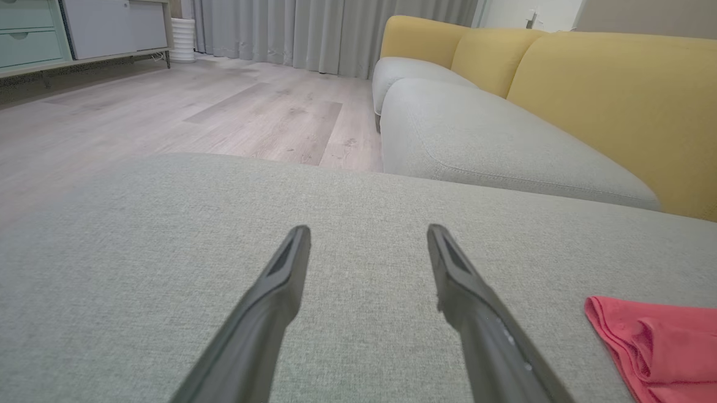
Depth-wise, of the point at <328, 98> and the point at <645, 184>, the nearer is the point at <645, 184>.
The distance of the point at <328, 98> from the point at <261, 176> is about 216.1 cm.
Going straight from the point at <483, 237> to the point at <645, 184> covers 65.8 cm.
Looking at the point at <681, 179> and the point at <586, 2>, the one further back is the point at <586, 2>.
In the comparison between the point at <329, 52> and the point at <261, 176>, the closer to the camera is the point at <261, 176>.
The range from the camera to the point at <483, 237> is 28.1 cm.
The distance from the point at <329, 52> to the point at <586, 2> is 247.1 cm.
